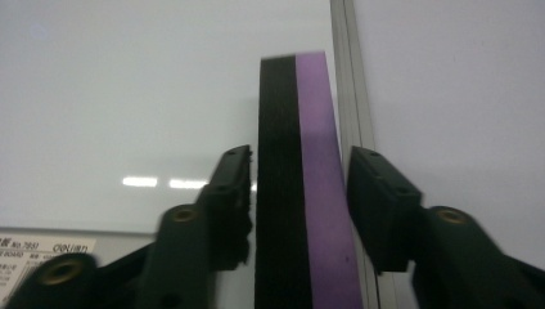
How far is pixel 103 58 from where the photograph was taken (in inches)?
8.50

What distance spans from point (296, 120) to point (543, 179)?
142mm

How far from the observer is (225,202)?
73mm

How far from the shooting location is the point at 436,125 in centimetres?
16.3

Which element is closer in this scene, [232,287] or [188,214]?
[188,214]

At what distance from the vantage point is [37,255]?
134mm

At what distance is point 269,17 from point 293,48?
42 millimetres

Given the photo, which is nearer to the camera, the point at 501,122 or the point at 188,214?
the point at 188,214

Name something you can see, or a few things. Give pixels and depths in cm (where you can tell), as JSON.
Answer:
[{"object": "frame rail", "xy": [350, 97], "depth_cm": 17.3}, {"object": "printed label", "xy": [45, 254]}]

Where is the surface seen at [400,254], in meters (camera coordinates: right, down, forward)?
(0.034, 0.026, 0.073)

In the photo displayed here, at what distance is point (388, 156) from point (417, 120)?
0.104ft

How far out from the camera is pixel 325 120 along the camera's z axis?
3.71 inches

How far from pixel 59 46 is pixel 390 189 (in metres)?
0.276

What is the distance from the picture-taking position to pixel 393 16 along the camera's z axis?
0.706ft

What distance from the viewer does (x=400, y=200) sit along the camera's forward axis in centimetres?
6.8

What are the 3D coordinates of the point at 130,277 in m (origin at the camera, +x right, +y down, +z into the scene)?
(-0.032, 0.028, 0.063)

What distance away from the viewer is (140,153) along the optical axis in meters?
0.169
